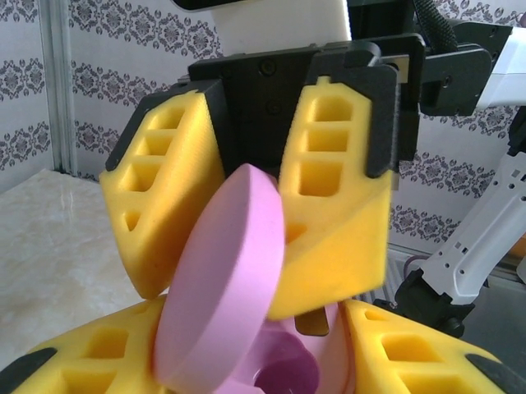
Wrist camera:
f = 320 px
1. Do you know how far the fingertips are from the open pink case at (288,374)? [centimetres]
1.8 cm.
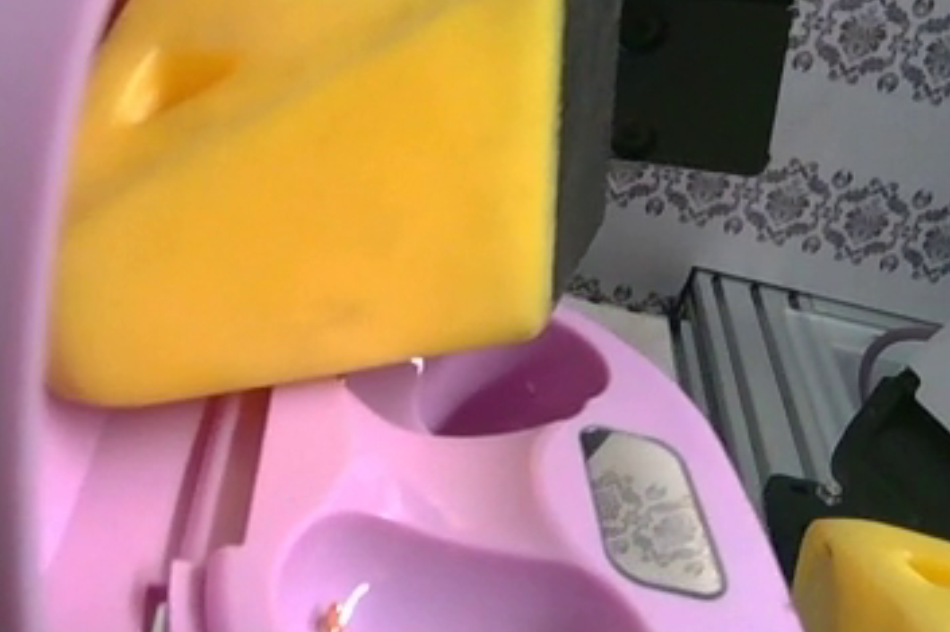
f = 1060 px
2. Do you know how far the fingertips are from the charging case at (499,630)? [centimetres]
2.7 cm.
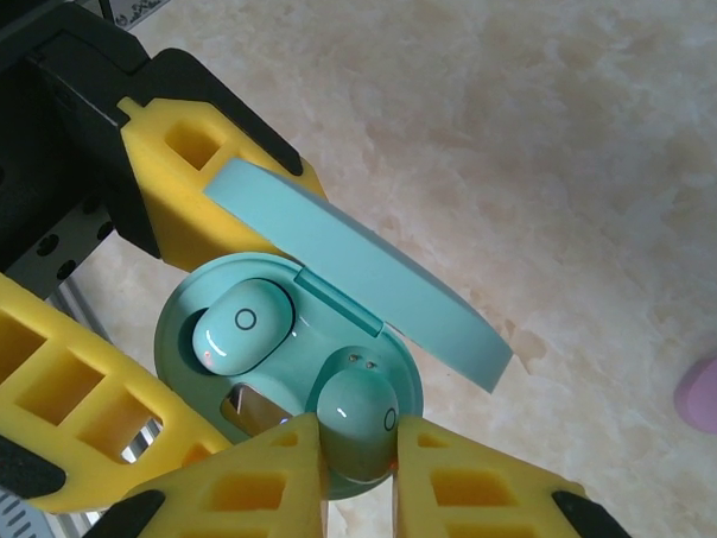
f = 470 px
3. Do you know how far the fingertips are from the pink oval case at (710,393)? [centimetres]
34.3 cm.
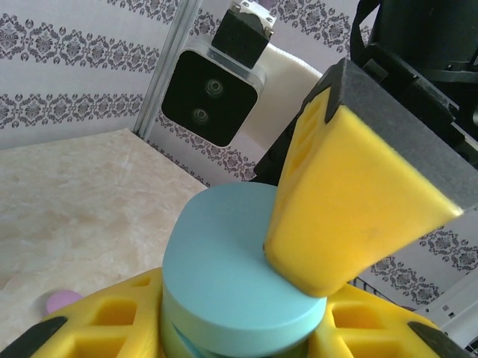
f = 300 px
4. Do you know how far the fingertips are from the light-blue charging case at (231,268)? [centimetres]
2.8 cm.
